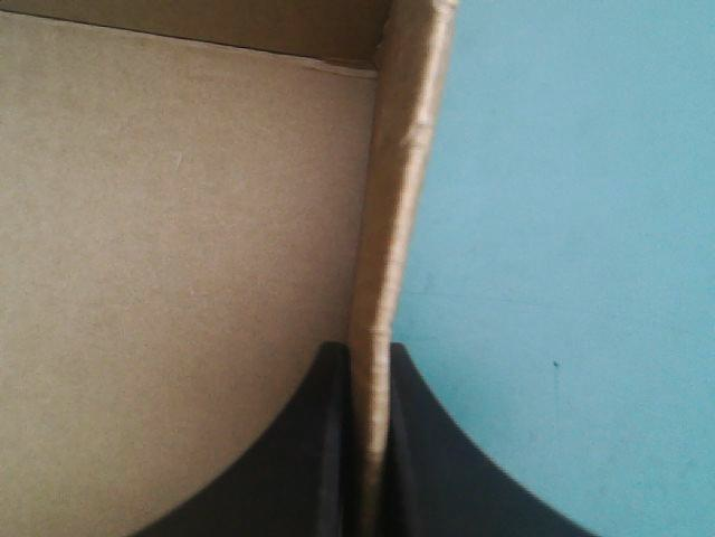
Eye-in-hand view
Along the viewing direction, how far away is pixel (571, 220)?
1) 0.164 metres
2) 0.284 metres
1
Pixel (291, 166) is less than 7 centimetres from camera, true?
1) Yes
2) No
2
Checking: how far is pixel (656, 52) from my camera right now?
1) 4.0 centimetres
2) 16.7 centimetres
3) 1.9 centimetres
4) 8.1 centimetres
2
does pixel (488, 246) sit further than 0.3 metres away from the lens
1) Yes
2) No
2
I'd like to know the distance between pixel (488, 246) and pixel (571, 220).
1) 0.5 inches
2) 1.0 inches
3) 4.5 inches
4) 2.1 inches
2
